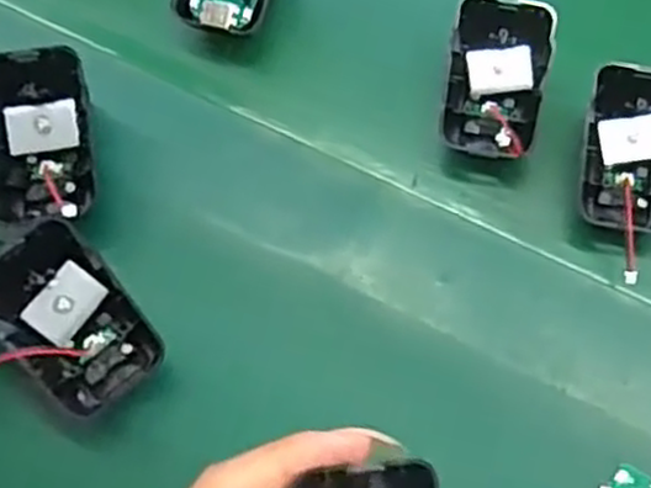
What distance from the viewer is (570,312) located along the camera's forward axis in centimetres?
34.3

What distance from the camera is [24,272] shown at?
0.342 m

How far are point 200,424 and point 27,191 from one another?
11.9 centimetres

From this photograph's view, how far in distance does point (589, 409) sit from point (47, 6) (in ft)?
1.011

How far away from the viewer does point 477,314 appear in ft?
1.141

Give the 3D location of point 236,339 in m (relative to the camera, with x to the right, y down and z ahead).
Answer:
(-0.034, 0.038, 0.363)

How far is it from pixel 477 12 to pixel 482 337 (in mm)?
141

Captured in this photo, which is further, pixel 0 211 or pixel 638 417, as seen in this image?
pixel 0 211

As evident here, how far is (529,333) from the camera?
1.124 feet

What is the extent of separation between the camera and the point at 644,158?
0.362 m

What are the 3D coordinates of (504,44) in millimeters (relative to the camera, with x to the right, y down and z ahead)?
(81, -89, 377)

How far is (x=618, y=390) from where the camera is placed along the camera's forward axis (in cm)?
33.5

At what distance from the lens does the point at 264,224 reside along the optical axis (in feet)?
1.236

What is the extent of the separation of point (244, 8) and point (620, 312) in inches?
8.47

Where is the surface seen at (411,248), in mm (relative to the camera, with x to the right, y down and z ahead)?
(37, 2, 363)

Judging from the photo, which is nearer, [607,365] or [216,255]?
[607,365]

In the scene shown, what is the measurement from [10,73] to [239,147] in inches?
3.77

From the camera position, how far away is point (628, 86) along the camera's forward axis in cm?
35.2

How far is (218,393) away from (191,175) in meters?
0.095

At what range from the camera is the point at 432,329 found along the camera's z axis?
0.351 meters

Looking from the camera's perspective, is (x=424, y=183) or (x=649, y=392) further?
(x=424, y=183)
